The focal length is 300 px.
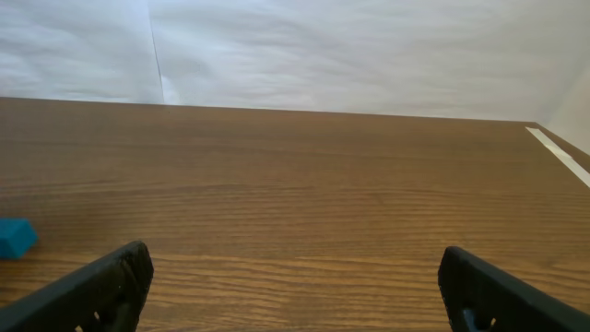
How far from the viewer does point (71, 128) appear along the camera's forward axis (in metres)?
0.508

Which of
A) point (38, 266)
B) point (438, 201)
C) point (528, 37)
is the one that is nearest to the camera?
point (38, 266)

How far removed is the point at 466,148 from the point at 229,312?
0.484m

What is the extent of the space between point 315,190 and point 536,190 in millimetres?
324

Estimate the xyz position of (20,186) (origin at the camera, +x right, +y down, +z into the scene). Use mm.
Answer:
(-343, 22, 377)

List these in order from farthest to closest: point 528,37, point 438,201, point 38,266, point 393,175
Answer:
point 528,37
point 393,175
point 438,201
point 38,266

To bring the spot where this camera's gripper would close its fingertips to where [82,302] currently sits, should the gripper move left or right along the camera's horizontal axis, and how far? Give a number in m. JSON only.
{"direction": "left", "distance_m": 0.050}

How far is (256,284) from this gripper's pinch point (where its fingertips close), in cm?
20.0

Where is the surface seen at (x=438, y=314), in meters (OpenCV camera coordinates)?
(0.129, 0.129, 0.266)

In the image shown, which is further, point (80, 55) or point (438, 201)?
point (80, 55)

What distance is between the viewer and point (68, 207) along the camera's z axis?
0.352m

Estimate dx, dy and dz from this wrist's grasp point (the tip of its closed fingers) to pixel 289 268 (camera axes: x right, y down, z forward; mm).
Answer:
(-5, 68, 199)

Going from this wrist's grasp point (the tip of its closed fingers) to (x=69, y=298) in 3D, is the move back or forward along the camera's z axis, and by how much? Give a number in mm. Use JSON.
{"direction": "back", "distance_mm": 32}

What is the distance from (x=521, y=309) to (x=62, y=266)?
35.3 cm

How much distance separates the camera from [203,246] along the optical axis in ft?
1.033

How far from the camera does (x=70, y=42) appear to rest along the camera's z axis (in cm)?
54.5

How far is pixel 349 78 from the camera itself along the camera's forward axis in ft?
1.916

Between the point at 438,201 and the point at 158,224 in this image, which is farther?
the point at 438,201

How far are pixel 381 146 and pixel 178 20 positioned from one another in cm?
41.5

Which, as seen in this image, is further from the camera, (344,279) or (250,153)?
(250,153)

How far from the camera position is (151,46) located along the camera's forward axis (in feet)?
1.800

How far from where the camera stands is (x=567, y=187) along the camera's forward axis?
0.447 metres

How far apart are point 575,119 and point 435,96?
0.285 metres

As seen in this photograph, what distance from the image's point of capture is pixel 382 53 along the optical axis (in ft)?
1.833

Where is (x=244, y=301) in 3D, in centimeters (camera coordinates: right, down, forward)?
(-4.3, 11.7, 26.6)

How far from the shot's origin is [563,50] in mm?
560

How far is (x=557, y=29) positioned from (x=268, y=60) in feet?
1.715
